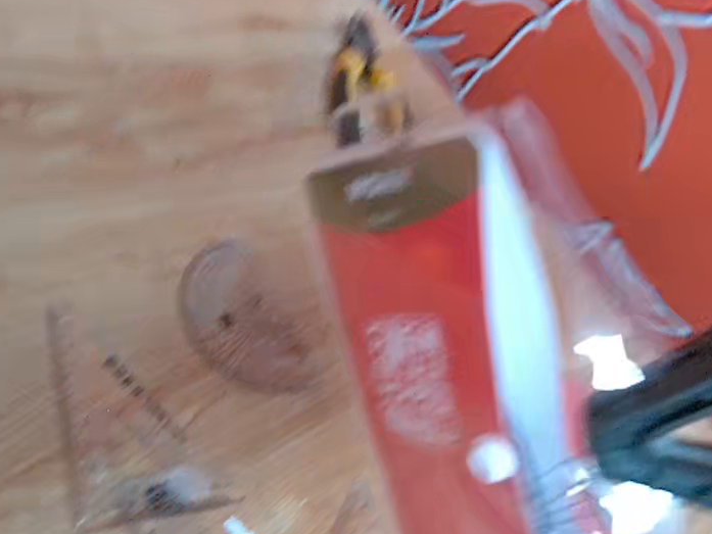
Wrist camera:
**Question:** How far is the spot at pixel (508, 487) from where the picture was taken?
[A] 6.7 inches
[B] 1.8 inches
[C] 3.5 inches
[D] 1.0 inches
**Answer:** [A] 6.7 inches

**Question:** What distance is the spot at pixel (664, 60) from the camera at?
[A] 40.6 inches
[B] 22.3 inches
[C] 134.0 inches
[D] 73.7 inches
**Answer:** [B] 22.3 inches

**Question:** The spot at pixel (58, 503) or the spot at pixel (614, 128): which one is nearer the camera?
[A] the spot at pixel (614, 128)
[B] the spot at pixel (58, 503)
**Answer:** [B] the spot at pixel (58, 503)

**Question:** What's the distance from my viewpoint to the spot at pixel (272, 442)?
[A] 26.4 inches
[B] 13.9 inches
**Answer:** [B] 13.9 inches

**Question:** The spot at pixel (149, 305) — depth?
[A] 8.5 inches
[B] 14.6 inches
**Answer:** [B] 14.6 inches

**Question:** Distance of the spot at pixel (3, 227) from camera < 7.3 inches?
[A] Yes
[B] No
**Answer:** [B] No

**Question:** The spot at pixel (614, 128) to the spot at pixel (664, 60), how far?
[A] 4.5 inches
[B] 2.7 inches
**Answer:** [B] 2.7 inches

